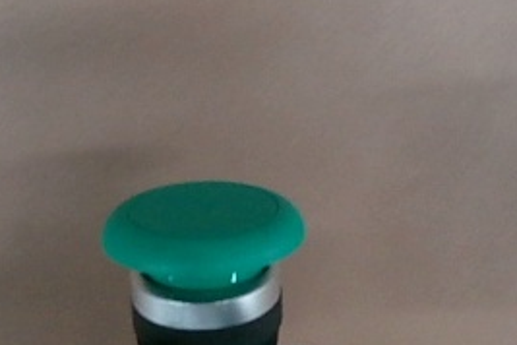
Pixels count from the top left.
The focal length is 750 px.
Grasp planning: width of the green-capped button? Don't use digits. Four centimetres.
